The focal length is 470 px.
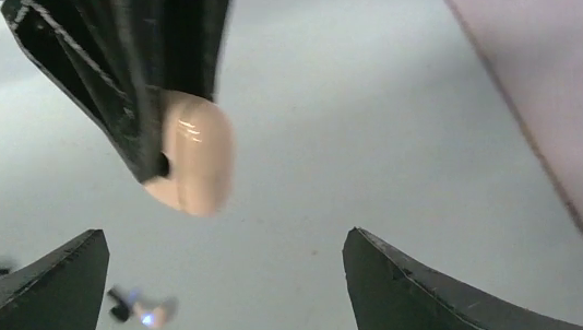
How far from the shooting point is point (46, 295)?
0.09m

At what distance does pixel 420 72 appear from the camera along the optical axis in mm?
517

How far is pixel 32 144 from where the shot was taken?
42.4 centimetres

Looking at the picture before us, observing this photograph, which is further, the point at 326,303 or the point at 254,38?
the point at 254,38

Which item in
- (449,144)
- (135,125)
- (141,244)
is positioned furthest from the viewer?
(449,144)

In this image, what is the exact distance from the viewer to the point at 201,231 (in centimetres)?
42.5

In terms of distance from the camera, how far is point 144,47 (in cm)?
15.9

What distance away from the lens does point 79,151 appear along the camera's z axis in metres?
0.43

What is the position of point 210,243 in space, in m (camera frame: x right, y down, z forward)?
(-0.075, 0.072, 0.423)

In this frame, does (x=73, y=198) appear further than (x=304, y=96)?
No

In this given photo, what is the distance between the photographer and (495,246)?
0.47 meters

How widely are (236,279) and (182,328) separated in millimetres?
63

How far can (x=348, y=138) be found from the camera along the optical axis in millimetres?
479

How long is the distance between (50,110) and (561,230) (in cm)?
50.9

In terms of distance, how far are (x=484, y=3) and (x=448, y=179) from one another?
18.4cm

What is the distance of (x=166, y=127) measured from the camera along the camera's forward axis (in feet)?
0.59

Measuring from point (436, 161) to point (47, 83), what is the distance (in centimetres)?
39.5

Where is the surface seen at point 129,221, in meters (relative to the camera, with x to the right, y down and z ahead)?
(-0.150, 0.052, 0.416)

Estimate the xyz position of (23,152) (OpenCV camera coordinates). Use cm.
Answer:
(-25.7, -1.3, 42.0)

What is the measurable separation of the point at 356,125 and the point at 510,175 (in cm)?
15.8

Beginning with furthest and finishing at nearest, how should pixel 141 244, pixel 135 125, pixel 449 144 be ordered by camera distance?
pixel 449 144 → pixel 141 244 → pixel 135 125

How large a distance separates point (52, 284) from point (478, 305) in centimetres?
8.5

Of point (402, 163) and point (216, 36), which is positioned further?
point (402, 163)
